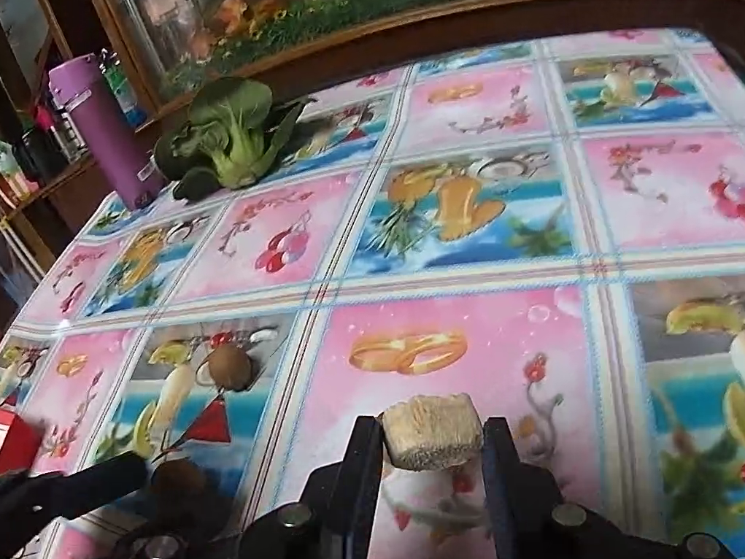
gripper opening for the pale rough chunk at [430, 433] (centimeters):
2.6
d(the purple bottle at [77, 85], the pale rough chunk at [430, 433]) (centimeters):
54.9
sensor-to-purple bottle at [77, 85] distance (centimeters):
34.4
